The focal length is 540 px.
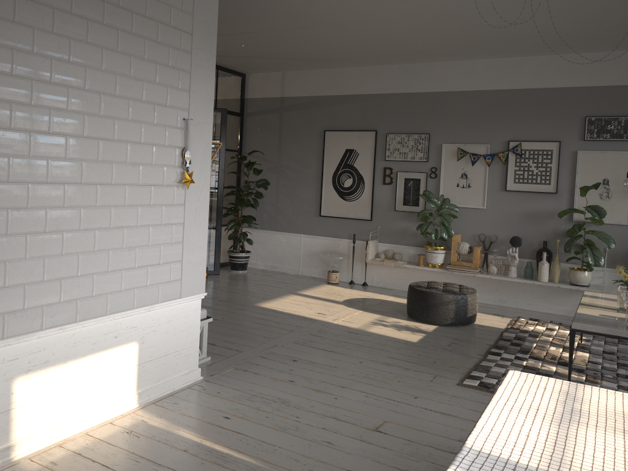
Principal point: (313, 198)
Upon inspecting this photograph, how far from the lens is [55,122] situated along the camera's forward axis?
263cm

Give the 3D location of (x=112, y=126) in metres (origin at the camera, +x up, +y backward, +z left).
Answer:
(0.39, -2.93, 1.09)

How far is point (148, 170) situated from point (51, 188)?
24.8 inches

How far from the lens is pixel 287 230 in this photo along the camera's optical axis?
26.6ft

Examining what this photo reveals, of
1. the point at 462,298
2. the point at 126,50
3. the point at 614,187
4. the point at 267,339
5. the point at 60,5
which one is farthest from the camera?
the point at 614,187

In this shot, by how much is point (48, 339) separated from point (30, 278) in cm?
35

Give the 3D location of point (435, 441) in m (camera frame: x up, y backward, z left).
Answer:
(-1.34, -2.98, -0.67)

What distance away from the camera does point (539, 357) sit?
4533 mm

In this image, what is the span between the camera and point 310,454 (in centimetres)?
277

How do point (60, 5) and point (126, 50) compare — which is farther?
point (126, 50)

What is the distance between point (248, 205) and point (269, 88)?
192 cm

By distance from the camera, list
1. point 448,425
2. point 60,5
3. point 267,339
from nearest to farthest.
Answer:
1. point 60,5
2. point 448,425
3. point 267,339

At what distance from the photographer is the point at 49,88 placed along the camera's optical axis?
8.53 feet

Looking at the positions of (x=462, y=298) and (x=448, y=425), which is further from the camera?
(x=462, y=298)

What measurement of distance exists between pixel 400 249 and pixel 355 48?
2679 millimetres

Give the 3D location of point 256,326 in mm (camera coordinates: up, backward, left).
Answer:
(-1206, -5105, 539)

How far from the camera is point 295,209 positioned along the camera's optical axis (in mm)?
8049

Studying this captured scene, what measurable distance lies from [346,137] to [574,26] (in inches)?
128

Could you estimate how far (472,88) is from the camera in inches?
267

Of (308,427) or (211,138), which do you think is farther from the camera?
(211,138)

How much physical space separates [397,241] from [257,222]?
6.63ft

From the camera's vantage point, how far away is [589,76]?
241 inches

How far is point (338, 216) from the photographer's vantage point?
7668 mm
